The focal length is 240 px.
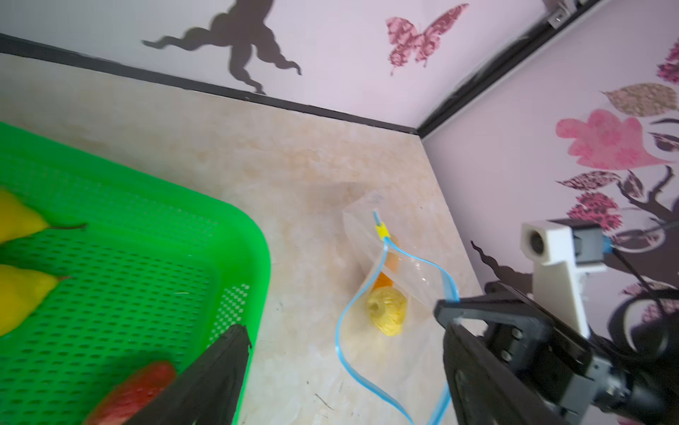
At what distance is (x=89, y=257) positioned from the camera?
0.252 metres

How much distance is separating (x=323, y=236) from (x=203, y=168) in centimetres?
21.6

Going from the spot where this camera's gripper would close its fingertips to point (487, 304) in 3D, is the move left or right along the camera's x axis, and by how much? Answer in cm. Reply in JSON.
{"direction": "right", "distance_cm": 13.2}

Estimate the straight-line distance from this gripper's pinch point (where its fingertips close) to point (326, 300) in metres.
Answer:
0.309

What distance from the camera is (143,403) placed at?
0.207 meters

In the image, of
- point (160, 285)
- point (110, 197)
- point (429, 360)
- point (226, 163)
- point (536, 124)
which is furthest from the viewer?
point (536, 124)

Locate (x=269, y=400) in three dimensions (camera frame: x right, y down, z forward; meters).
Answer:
(-0.092, 0.231, 0.295)

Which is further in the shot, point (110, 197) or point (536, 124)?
point (536, 124)

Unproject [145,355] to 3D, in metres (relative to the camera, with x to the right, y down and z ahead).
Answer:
(-0.207, 0.150, 0.247)

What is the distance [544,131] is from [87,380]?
0.878 meters

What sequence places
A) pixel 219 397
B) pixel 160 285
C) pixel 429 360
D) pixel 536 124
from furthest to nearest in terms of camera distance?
1. pixel 536 124
2. pixel 429 360
3. pixel 160 285
4. pixel 219 397

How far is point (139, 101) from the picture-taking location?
0.340m

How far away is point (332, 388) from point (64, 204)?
14.86 inches

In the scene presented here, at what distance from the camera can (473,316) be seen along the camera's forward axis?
209 millimetres

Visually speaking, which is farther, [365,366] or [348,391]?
[365,366]

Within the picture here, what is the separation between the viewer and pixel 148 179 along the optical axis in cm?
22.9

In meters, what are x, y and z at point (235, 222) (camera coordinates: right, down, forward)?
(-0.119, 0.021, 0.263)

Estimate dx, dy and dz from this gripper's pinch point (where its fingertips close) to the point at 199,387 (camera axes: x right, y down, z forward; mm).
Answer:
(-39, -3, -29)

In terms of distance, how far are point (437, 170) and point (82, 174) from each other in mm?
819

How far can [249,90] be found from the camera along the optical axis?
476mm

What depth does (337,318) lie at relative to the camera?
0.385 m

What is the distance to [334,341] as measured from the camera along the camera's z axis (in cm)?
36.8

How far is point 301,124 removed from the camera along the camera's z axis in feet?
1.648

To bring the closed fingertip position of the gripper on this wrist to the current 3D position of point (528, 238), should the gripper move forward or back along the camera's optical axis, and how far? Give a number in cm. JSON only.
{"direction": "forward", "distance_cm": 12.6}

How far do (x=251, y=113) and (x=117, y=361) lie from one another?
0.369 meters

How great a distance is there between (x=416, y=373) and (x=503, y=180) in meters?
0.516

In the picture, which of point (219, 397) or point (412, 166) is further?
point (412, 166)
